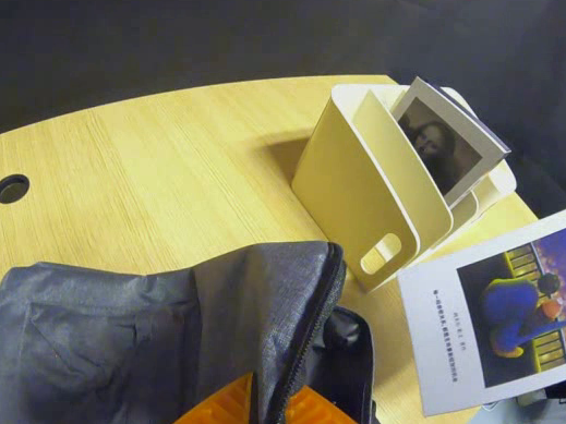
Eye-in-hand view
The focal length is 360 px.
Query: If I'm looking through this camera, how far away is the schoolbag near (132, 335), in cm?
Result: 30.2
Query: is the spot at (455, 17) more distant from the lens than the spot at (235, 0)
Result: yes
Query: What's the camera's distance to the spot at (177, 314), in cm?
Result: 32.9
Query: What distance separates the spot at (345, 191) from the camera, in cm?
Result: 43.8
Query: In this picture, how far from the camera is the spot at (306, 300), in cm?
Result: 13.9
Query: What's the depth of the spot at (410, 399) in this frame, in cm?
Result: 37.5
Query: How far are the schoolbag near (132, 335) and the spot at (455, 17) from each other, in cm?
Result: 106.3
